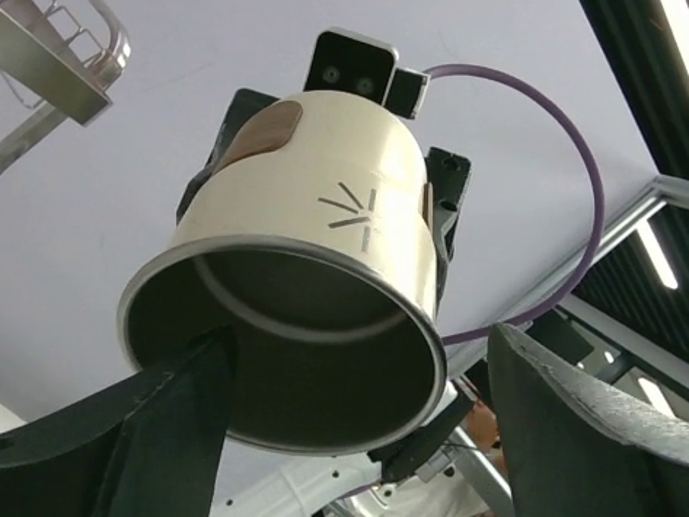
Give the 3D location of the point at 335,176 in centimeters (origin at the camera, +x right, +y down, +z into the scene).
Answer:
(-0.2, -2.0, 13.7)

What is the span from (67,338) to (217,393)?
726 mm

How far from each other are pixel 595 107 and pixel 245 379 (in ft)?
2.685

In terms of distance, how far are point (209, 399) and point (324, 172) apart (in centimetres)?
5.8

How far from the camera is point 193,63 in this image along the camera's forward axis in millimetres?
694

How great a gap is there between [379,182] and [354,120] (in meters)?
0.029

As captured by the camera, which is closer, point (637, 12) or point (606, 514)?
point (606, 514)

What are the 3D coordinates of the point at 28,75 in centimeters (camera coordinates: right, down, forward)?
(-21.6, -12.5, 39.0)

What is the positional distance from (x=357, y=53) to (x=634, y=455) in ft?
0.840

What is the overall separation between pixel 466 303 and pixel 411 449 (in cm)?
37.2

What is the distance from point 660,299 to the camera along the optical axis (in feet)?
11.246

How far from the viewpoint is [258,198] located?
0.126 m

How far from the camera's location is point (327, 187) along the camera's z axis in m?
0.133

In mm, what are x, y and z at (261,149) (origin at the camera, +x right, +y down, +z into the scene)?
(-21, -28, 148)

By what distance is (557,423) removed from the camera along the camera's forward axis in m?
0.088

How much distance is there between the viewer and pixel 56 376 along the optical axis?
773 millimetres

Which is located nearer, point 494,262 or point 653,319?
point 494,262

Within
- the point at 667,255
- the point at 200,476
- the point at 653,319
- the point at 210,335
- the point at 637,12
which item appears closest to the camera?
the point at 200,476

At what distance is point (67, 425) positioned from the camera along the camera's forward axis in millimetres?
83

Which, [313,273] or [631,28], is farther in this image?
[631,28]

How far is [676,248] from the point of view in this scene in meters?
2.983

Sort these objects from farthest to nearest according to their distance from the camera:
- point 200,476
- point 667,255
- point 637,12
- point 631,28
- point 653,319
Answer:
point 653,319 → point 667,255 → point 631,28 → point 637,12 → point 200,476

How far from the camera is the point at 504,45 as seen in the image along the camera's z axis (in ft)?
2.527
